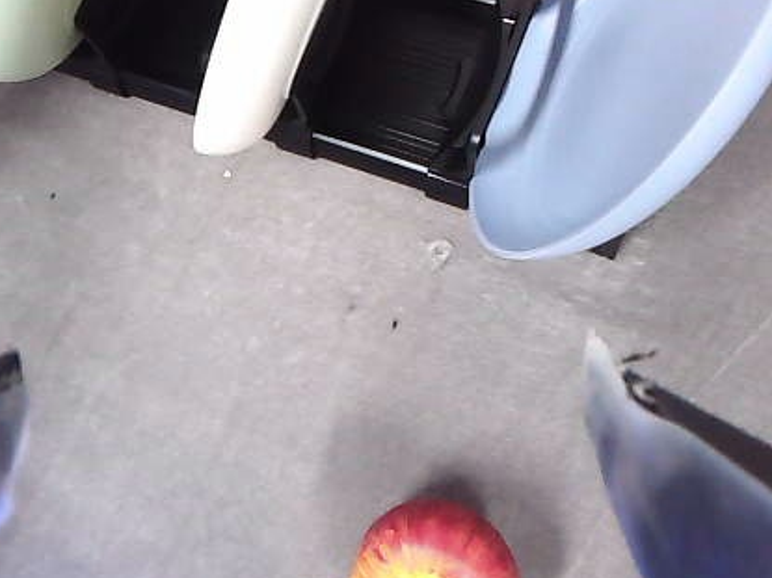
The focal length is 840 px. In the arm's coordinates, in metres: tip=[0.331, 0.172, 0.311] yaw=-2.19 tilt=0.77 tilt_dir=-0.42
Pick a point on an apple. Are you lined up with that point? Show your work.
Apple: pixel (436, 571)
Where the gripper would land if lowered straight down: (421, 493)
Offset right in the picture ≈ 0.021 m
Offset up in the picture ≈ -0.028 m
Picture right, in the arm's axes = (cos(yaw), sin(yaw)) = (cos(-2.19), sin(-2.19)) = (-0.580, -0.814)
Picture up, in the arm's axes = (-sin(yaw), cos(yaw)) = (0.814, -0.580)
Move = offset right × picture right + offset up × picture up = 0.021 × (-0.580, -0.814) + (-0.028) × (0.814, -0.580) = (-0.035, -0.001) m
New position = tip + move = (0.331, 0.172) + (-0.035, -0.001) = (0.296, 0.171) m
Distance to move = √((-0.035)² + (-0.001)²) = 0.035 m
Lined up (within 0.02 m)? 0.035 ≥ 0.02, so no
